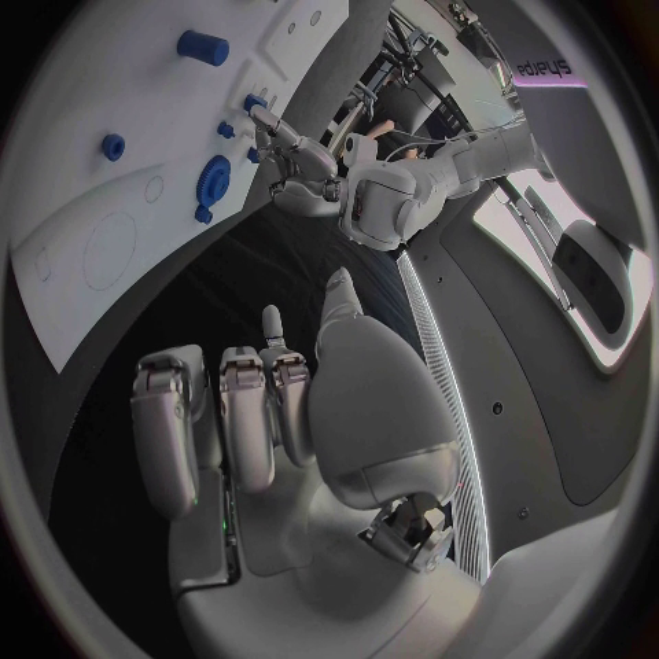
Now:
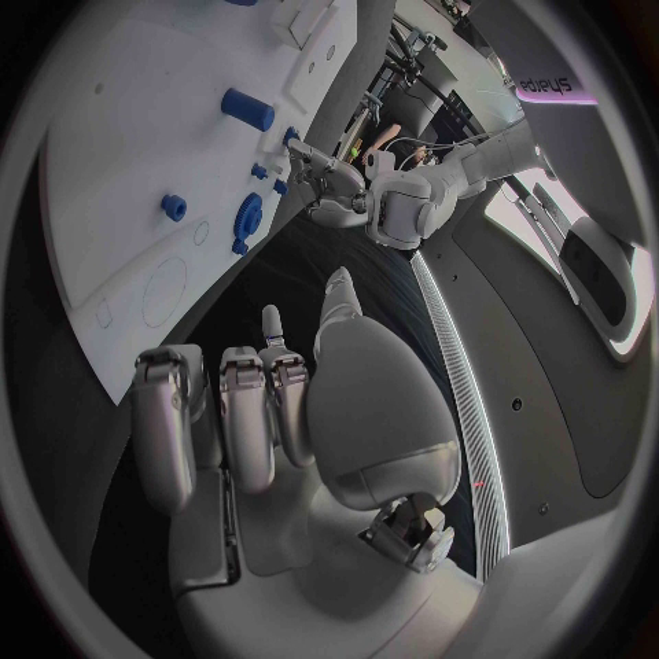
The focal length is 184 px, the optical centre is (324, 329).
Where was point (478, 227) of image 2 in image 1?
[466, 231]
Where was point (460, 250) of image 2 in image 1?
[447, 254]
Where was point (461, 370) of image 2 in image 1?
[444, 374]
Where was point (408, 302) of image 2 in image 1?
[392, 301]
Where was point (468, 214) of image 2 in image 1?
[458, 218]
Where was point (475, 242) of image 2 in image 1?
[463, 247]
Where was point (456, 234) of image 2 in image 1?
[443, 237]
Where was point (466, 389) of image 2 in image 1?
[447, 392]
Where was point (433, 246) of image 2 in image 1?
[419, 248]
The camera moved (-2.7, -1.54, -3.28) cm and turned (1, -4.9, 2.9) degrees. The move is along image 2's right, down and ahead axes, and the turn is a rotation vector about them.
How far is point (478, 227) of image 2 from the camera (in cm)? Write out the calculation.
In image 1: (466, 231)
Lens distortion: too large to triangulate
Depth: about 183.8 cm
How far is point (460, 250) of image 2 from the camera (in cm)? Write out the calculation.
In image 1: (447, 254)
Lens distortion: too large to triangulate
Depth: about 206.1 cm
